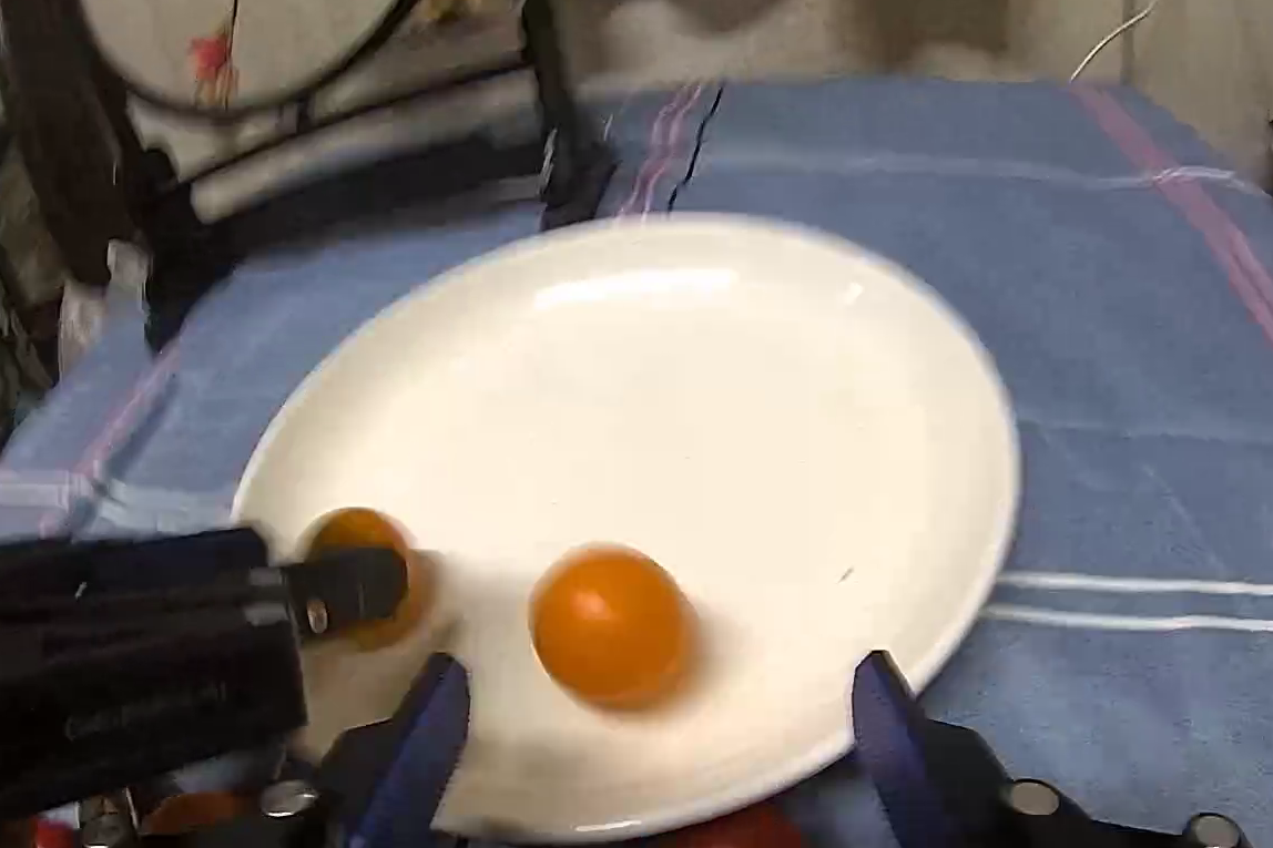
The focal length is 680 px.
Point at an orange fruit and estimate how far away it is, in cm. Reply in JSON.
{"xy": [612, 626], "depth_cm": 14.7}
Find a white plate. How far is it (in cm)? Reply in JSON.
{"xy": [660, 244], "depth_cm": 28.5}
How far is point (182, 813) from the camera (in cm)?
11.4
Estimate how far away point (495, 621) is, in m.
0.196
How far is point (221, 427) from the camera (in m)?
0.309
